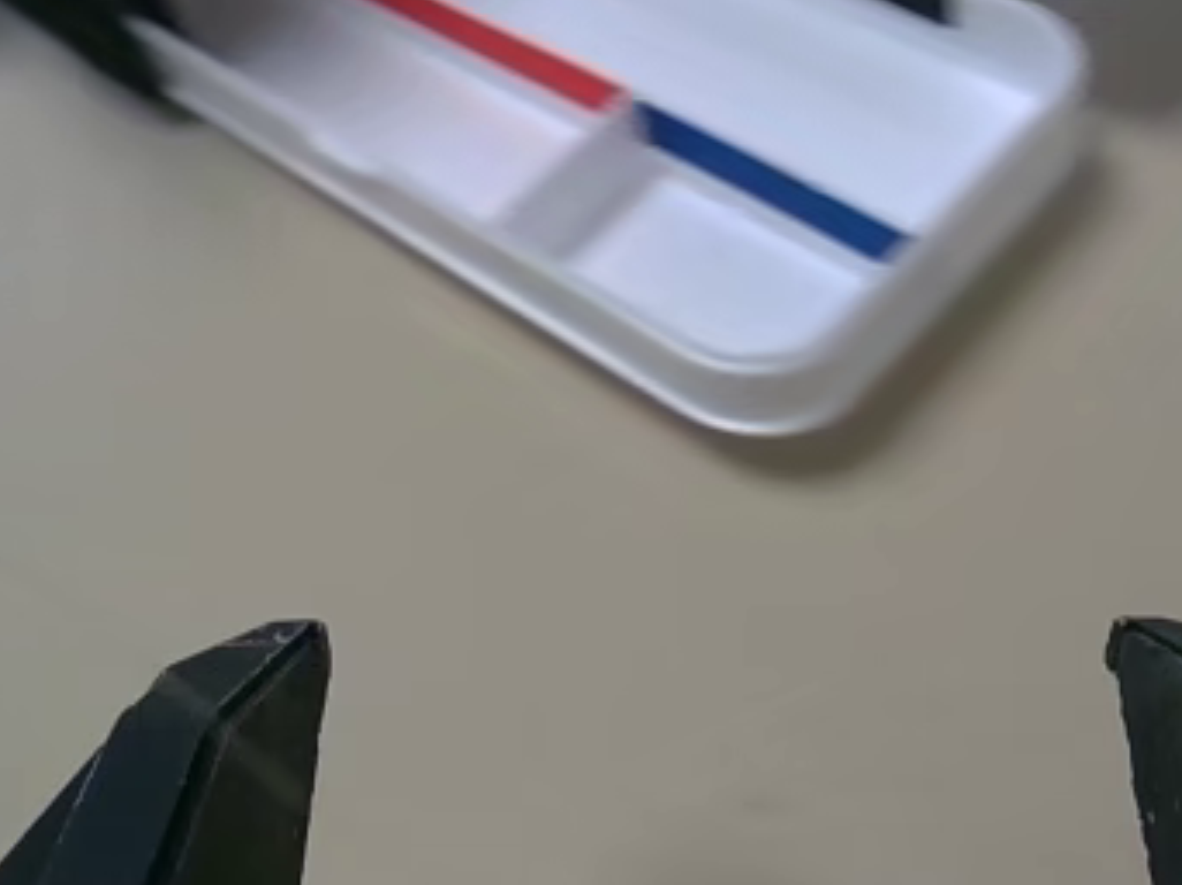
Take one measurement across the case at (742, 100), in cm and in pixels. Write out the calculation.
Actual size ~ 17.1 cm
Opposite edges: (177, 100), (1080, 100)
Apparent size = 1080 - 177 = 903 px
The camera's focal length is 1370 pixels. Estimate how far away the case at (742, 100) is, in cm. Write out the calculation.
Depth = focal length * actual size / apparent size = 1370 * 17.1 / 903 = 25.9 cm
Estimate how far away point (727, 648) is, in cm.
20.6
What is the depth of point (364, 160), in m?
0.242
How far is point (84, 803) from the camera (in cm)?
8.8
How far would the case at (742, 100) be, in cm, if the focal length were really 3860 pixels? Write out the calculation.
Depth = focal length * actual size / apparent size = 3860 * 17.1 / 903 = 73.1 cm
